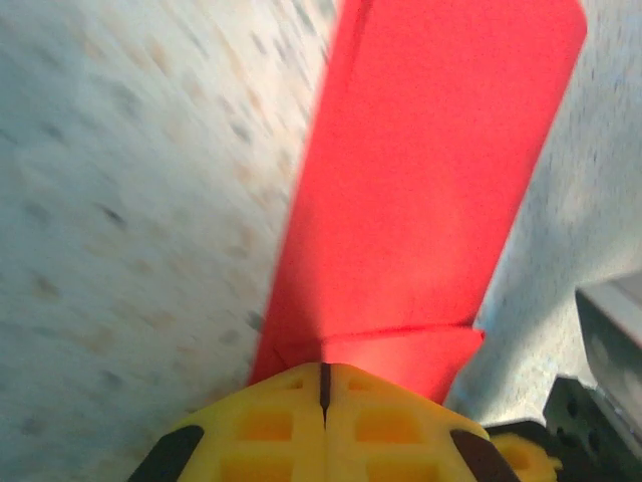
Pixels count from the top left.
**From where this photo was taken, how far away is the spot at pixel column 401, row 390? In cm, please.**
Around 7.5 centimeters

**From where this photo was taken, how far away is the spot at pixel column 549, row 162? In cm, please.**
Around 15.0 centimeters

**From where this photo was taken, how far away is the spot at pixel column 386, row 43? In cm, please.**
Around 7.6 centimeters

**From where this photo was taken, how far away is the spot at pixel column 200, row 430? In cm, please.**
Around 6.1 centimeters

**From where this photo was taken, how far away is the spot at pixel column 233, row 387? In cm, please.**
Around 7.8 centimeters

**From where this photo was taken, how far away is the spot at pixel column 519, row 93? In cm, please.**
Around 11.3 centimeters

